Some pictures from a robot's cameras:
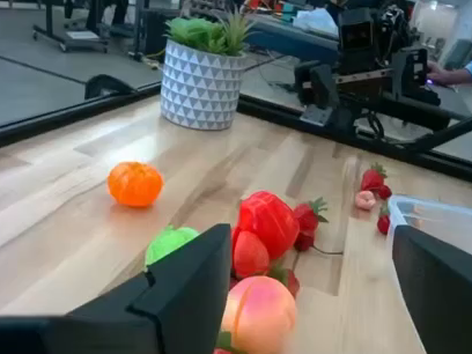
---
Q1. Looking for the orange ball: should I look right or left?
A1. left

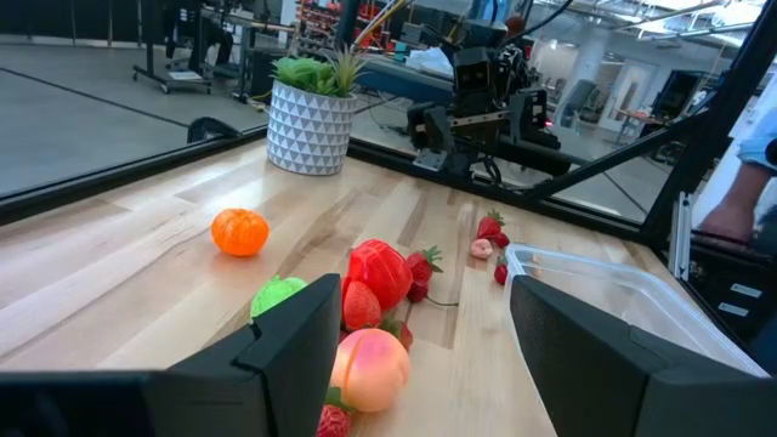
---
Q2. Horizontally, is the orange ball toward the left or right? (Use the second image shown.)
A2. left

